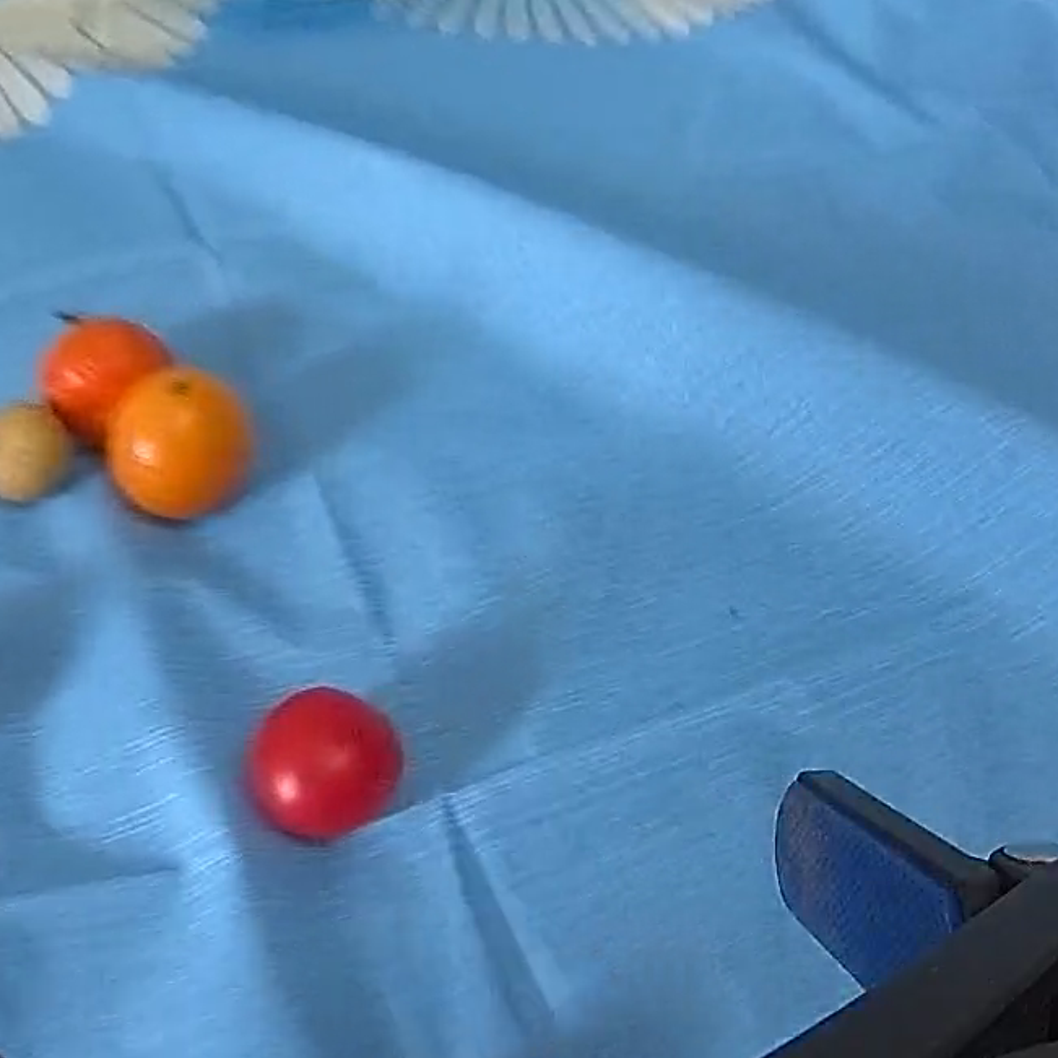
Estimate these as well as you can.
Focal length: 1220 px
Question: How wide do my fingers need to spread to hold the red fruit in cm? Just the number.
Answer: 3.1

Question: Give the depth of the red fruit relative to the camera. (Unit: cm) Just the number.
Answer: 23.8

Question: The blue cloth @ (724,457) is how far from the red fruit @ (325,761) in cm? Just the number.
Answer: 14.3

